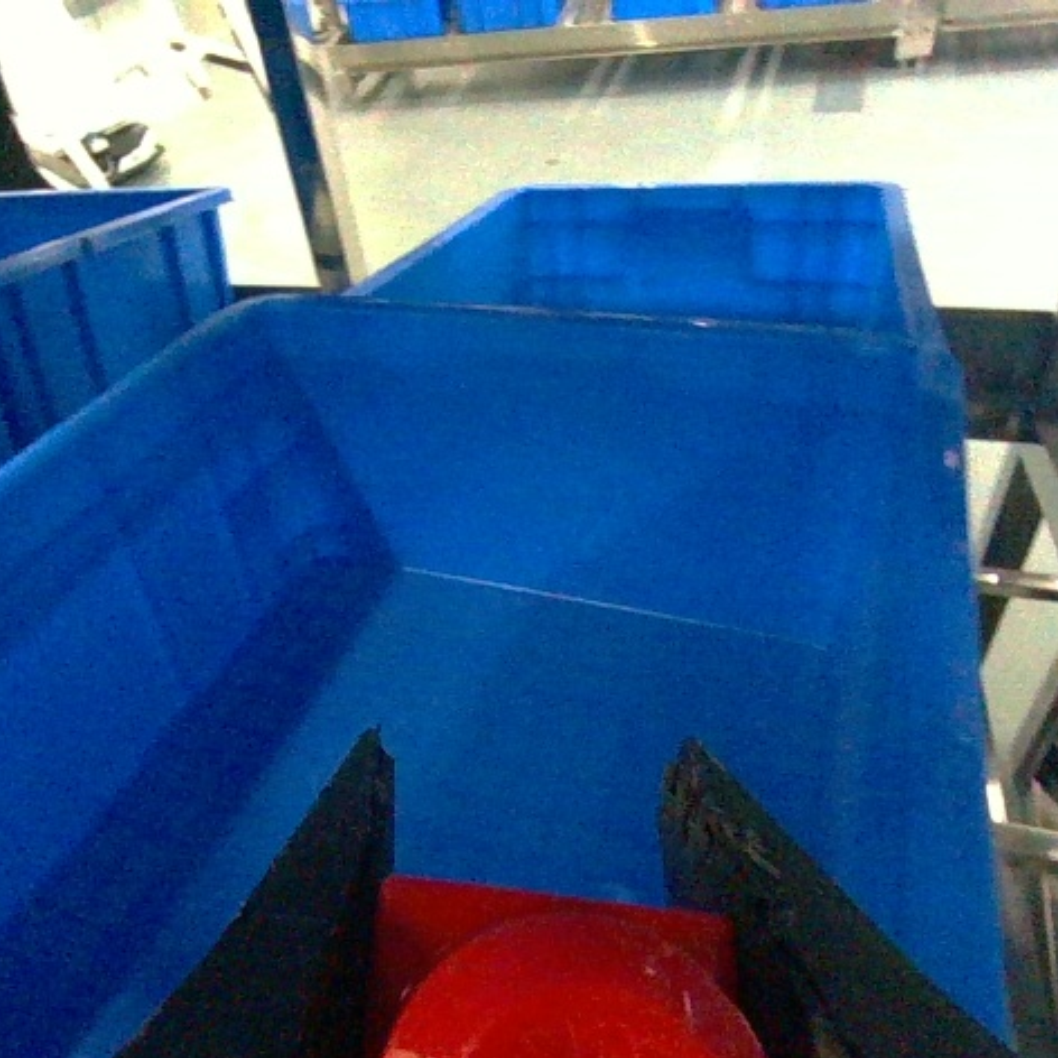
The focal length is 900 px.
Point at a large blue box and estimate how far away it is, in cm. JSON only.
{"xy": [760, 252], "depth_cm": 76.1}
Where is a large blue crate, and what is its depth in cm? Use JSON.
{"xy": [99, 274], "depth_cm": 78.6}
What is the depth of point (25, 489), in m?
0.337
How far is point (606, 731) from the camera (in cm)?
42.2
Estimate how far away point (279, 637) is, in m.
0.491
